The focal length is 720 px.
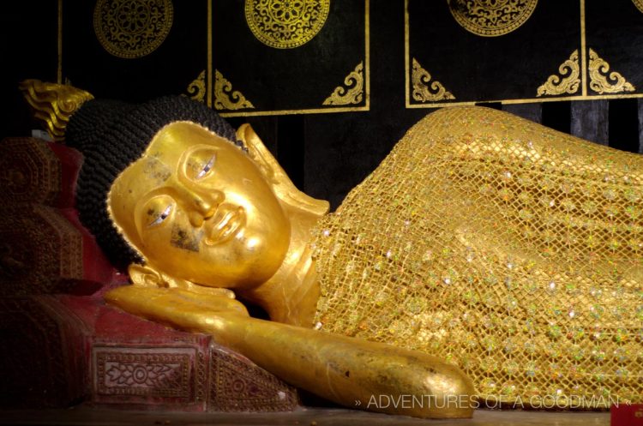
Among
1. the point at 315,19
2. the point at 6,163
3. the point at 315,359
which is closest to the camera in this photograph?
the point at 315,359

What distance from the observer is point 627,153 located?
2814 mm

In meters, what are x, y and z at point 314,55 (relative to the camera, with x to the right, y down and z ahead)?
(-0.04, -0.82, 3.74)

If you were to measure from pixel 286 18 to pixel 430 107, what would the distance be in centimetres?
90

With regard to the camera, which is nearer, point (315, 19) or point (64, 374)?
point (64, 374)

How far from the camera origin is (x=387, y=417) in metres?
2.22

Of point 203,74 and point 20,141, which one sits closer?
point 20,141

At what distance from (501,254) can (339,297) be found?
0.61m

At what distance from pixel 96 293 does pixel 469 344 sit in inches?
56.9

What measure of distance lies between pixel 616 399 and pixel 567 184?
80 centimetres

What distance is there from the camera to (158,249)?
9.02ft

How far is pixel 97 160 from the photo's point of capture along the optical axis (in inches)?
113

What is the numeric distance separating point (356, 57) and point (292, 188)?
102 centimetres

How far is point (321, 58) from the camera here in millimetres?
3738

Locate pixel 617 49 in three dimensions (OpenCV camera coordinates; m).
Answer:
(1.42, -0.79, 3.45)

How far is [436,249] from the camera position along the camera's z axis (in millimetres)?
2582

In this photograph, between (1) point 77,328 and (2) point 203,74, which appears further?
(2) point 203,74

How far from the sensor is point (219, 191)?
2.70 meters

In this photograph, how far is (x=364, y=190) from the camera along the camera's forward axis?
113 inches

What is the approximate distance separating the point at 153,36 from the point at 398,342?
2265 millimetres

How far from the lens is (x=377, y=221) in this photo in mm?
2746

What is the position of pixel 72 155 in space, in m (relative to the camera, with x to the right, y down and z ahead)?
(-1.01, -0.23, 2.92)

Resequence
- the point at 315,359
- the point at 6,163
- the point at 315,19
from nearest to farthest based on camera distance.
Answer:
1. the point at 315,359
2. the point at 6,163
3. the point at 315,19
